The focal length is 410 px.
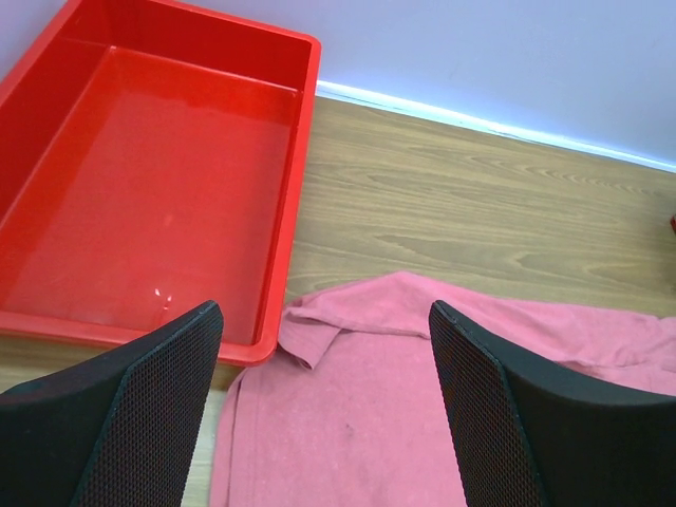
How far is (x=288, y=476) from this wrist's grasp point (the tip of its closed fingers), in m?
0.26

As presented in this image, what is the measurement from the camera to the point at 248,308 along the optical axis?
41.0 centimetres

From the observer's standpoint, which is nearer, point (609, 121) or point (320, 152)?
point (320, 152)

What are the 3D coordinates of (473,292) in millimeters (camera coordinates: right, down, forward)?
(153, 39, 476)

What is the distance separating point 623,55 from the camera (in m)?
0.57

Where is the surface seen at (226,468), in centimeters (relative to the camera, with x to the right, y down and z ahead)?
(-9.4, 17.3, 33.8)

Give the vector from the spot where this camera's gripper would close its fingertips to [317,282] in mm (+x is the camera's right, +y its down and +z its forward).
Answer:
(-19, 7, 297)

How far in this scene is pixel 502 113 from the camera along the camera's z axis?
66.2 cm

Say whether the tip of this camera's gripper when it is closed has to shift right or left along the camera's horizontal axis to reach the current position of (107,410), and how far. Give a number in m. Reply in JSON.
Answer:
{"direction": "left", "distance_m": 0.038}

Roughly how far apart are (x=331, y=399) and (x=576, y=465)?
13.55 inches

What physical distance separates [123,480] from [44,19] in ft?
1.93

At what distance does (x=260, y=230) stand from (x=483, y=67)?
0.41 metres

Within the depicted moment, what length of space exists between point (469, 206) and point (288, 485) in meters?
0.40

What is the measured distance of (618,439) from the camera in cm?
5.0

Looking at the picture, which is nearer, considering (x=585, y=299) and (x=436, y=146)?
(x=585, y=299)

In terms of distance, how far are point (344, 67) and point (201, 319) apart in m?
0.56

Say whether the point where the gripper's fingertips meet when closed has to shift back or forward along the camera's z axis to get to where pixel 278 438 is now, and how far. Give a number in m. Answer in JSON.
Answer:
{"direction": "forward", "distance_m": 0.209}

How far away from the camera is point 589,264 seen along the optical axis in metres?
0.56

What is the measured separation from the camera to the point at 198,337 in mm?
126

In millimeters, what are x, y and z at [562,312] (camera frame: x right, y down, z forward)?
(266, 64, 493)

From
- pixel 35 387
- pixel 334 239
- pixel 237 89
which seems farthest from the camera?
pixel 237 89

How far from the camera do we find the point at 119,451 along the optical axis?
83 millimetres

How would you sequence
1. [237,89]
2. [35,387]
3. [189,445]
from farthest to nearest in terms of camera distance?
[237,89]
[189,445]
[35,387]

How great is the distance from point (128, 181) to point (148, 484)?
0.43 m

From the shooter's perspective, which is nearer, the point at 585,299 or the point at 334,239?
the point at 334,239

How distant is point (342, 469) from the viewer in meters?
0.36

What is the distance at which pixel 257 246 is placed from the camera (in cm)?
44.8
